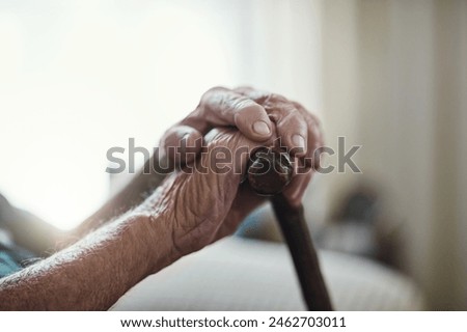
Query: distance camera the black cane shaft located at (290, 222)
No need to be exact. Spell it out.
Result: Eight hundred twenty-seven millimetres.
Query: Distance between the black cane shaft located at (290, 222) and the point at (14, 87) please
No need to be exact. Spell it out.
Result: Three hundred forty millimetres.
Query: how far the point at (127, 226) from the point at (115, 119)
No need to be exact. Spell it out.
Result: One hundred seventy-six millimetres.
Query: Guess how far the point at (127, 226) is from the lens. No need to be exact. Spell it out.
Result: Seven hundred ninety-five millimetres.
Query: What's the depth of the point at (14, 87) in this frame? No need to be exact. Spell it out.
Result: Nine hundred thirty-five millimetres.
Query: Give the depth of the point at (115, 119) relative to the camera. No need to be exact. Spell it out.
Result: Nine hundred thirty-four millimetres.
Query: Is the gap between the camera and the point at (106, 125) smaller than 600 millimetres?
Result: No.
